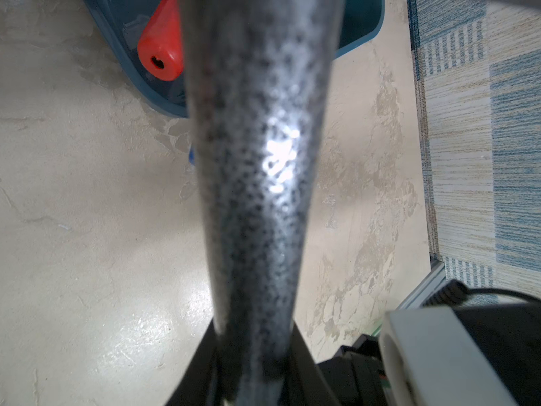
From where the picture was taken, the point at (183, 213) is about 24.8 centimetres away.
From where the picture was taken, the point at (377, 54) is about 42.1 centimetres away.
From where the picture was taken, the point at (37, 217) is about 18.1 centimetres away.
